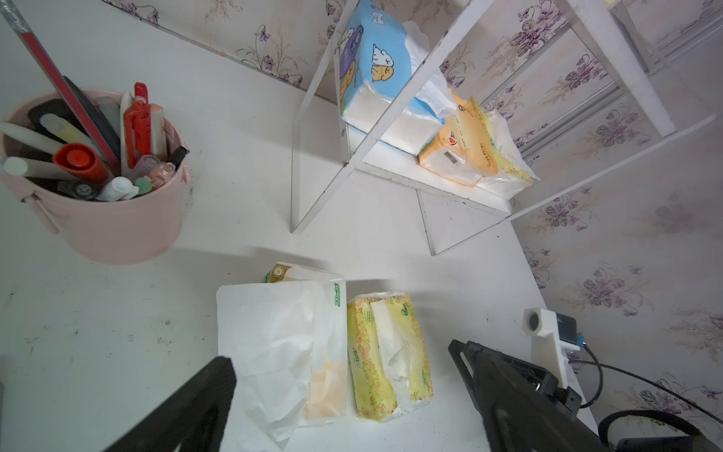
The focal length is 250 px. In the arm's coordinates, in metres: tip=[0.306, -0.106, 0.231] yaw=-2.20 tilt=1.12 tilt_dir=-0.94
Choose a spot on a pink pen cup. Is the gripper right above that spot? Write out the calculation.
Pink pen cup: at (121, 232)
Going straight down, the gripper lands at: (253, 380)
Gap right in the picture ≈ -0.121 m
Gap up in the picture ≈ 0.090 m
Picture right, in the arm's axes = (cos(yaw), sin(yaw)) = (cos(-2.20), sin(-2.20)) = (-0.589, -0.808)
Picture up, in the arm's axes = (-sin(yaw), cos(yaw)) = (0.808, -0.589)
Move = gap right × picture right + gap up × picture up = -0.121 × (-0.589, -0.808) + 0.090 × (0.808, -0.589) = (0.144, 0.045) m
Goal = tip + move = (0.306, -0.106) + (0.144, 0.045) = (0.450, -0.061) m
Length of the move = √(0.144² + 0.045²) = 0.151 m
Lined up (within 0.02 m)? 0.151 ≥ 0.02, so no
